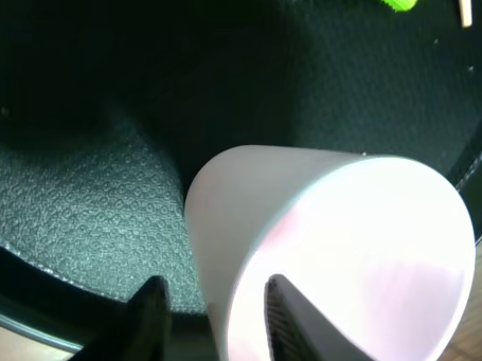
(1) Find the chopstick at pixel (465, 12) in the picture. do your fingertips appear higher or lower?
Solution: lower
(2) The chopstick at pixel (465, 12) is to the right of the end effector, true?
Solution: yes
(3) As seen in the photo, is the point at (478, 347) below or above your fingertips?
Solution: below
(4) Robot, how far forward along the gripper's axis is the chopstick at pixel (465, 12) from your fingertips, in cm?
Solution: 12.4
